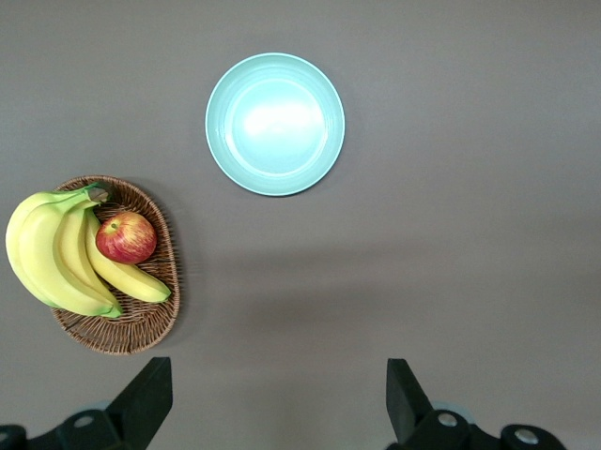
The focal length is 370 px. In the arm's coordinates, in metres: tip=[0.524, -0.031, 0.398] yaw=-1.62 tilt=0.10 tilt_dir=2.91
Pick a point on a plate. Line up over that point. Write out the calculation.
Plate: at (274, 121)
Spot straight below the gripper: (301, 220)
Gap right in the picture ~ -0.036 m
Gap up in the picture ~ 0.148 m
Picture right, in the arm's axes = (cos(yaw), sin(yaw)) = (cos(-1.62), sin(-1.62)) = (-0.049, -0.999)
Picture up, in the arm's axes = (-sin(yaw), cos(yaw)) = (0.999, -0.049)
Move = gap right * picture right + gap up * picture up = -0.036 * (-0.049, -0.999) + 0.148 * (0.999, -0.049) = (0.150, 0.029) m
New position = tip + move = (0.524, -0.031) + (0.150, 0.029) = (0.674, -0.002) m
Distance to move = sqrt(0.150**2 + 0.029**2) = 0.153 m
Lined up to begin with (within 0.02 m)? 0.153 >= 0.02, so no
